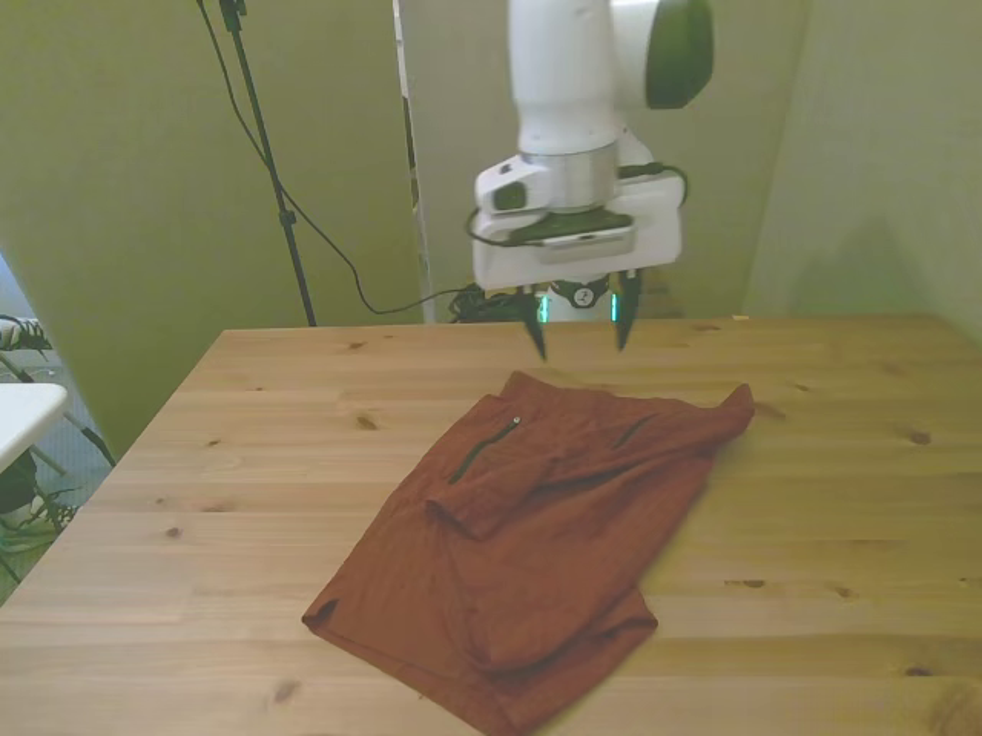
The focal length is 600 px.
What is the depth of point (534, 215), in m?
0.540
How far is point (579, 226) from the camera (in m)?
0.561
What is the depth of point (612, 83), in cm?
48.9
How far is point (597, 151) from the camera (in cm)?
50.1
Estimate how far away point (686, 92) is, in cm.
53.8
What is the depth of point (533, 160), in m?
0.515
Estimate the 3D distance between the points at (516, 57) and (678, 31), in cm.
14.4
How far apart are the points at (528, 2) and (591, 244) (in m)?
0.207
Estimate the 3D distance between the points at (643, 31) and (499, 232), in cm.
20.7
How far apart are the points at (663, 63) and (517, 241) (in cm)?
19.4
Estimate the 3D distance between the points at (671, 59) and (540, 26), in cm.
13.1
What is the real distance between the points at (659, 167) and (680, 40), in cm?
10.2
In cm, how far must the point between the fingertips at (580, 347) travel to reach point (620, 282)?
8.7
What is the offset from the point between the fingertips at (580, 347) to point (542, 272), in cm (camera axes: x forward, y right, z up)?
-6.9, -4.7, 7.0
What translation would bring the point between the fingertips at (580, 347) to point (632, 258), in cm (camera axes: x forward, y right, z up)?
-7.3, 3.9, 8.2
